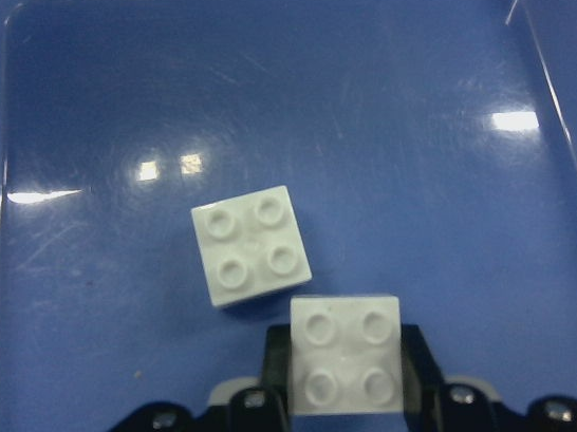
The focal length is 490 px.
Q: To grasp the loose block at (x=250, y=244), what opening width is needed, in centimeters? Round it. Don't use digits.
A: Three centimetres.
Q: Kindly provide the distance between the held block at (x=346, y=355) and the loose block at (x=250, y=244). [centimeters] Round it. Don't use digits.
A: Four centimetres.
